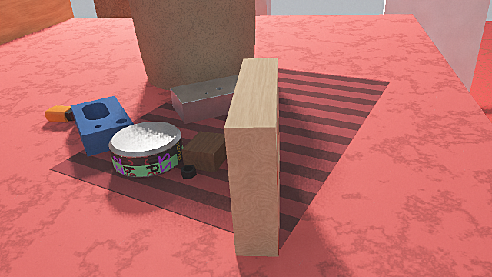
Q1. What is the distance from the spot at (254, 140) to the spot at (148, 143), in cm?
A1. 21

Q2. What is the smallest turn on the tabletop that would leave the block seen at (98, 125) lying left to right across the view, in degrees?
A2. 62

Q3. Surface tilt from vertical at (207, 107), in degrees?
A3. 0

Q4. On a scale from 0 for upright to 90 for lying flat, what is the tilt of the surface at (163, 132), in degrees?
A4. 90

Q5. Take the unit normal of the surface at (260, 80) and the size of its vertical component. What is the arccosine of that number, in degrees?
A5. 0

